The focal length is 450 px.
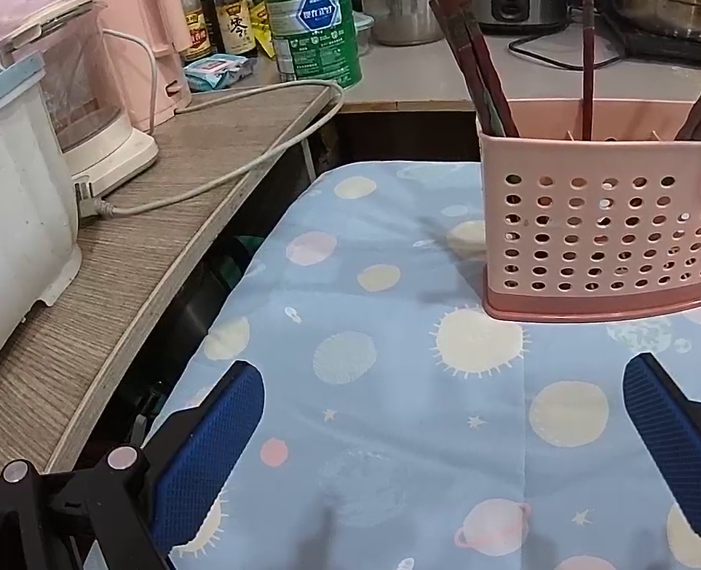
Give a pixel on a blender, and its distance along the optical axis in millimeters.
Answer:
(83, 85), 510 millimeters

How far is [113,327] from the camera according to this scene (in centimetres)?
29.9

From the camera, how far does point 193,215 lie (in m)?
0.385

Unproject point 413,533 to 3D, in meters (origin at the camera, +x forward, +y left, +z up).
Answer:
(0.223, -0.028, -0.140)

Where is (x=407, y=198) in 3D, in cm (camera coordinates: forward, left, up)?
(44.9, -5.7, 8.8)

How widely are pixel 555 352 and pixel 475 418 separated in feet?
0.244

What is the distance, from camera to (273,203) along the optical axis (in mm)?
610

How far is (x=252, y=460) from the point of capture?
27.7 centimetres

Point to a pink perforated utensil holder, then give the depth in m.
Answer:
[600,237], 0.249 m

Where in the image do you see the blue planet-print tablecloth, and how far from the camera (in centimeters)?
[410,455], 25.8 centimeters

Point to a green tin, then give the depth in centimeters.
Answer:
[312,20], 52.4 centimeters

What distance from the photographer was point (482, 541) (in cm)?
20.9

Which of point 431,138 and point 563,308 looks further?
point 431,138

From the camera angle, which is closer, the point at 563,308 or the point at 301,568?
the point at 301,568

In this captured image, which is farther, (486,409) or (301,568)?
(486,409)

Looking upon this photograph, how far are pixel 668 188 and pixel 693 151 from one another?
29 mm

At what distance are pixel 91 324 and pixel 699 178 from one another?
16.93 inches

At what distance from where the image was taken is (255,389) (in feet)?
0.377

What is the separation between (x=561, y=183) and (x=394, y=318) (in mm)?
162

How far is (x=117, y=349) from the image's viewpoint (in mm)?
282

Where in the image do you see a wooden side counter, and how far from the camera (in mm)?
(148, 222), 393 mm

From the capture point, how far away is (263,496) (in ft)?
0.844
